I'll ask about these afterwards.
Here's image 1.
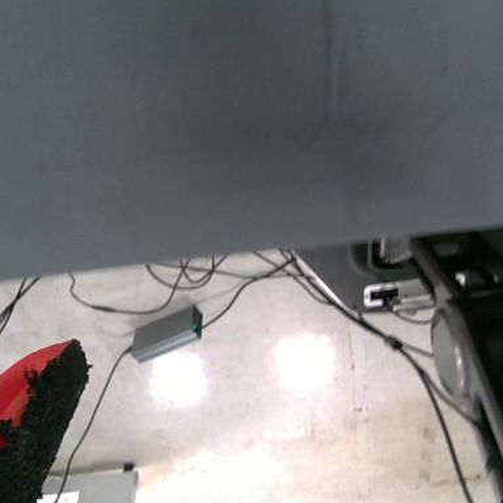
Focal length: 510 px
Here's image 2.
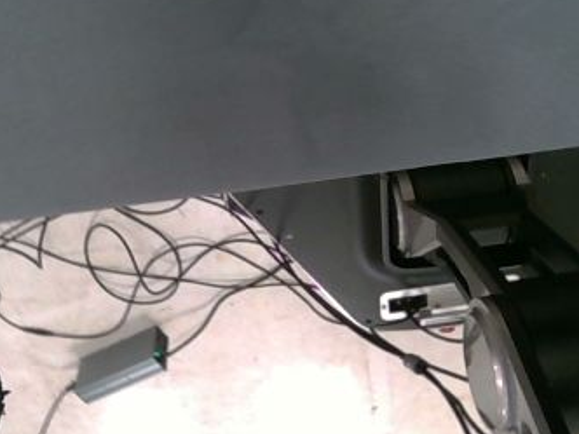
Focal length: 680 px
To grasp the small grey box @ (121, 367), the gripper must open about 0.3 feet.
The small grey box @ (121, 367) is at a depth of 4.5 feet.
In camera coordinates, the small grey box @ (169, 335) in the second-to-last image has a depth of 4.5 feet.
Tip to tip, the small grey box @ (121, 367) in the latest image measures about 0.7 feet.
